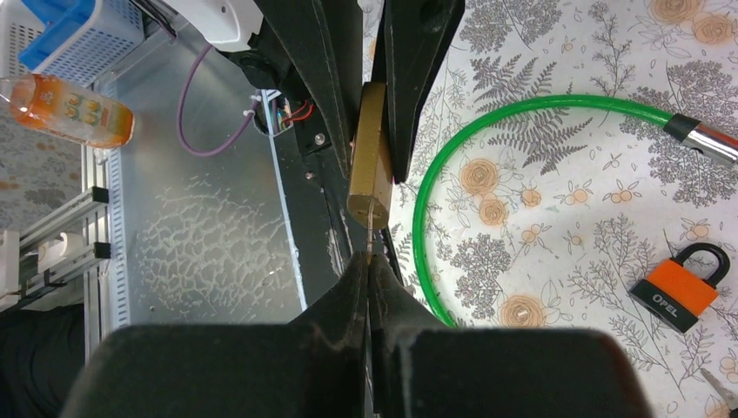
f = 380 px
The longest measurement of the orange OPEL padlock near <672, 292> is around 7.4 cm.
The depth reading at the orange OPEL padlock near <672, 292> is 29.7 cm.
